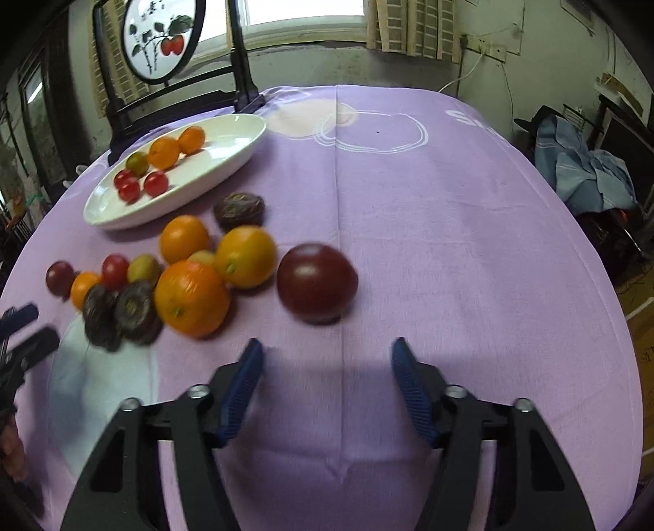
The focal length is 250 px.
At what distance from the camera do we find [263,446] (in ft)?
0.319

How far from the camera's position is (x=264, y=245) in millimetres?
139

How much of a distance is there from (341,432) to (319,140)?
288mm

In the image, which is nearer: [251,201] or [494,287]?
[494,287]

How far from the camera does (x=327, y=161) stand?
23.5cm

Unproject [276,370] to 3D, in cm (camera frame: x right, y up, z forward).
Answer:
(-2.7, -4.8, 12.2)

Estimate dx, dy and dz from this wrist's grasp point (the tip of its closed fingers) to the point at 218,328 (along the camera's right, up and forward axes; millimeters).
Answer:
(-66, 7, 8)

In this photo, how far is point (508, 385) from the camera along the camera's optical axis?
0.102m

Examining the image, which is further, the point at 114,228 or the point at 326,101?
the point at 326,101

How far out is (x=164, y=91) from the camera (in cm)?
32.0

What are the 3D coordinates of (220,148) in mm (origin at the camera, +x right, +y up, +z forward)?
(-144, 173, 280)

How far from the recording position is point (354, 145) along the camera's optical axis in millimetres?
253

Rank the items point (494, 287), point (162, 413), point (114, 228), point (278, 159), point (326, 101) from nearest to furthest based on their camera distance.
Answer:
point (162, 413)
point (494, 287)
point (114, 228)
point (278, 159)
point (326, 101)

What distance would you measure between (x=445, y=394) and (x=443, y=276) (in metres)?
0.091

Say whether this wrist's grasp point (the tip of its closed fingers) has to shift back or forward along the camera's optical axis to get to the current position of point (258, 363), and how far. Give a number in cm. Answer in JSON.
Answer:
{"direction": "back", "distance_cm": 2.2}

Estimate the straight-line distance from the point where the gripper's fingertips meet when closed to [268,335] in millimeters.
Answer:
35

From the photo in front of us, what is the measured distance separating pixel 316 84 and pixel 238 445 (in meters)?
1.138

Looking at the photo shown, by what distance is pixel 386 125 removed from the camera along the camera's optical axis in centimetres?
28.6

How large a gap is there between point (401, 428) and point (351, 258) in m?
0.105

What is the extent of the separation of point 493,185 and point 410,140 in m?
0.113

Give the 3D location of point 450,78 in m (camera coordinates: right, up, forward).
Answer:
(0.501, 0.823, 0.696)

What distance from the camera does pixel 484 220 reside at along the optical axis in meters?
0.176

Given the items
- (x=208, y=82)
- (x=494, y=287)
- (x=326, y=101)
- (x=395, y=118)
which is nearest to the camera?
(x=494, y=287)

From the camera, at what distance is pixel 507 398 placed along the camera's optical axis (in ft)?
0.322

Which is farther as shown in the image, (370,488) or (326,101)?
(326,101)

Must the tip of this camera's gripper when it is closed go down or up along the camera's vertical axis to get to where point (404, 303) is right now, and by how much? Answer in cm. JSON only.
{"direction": "up", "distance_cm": 2.2}

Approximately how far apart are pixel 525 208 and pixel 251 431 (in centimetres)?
28.8
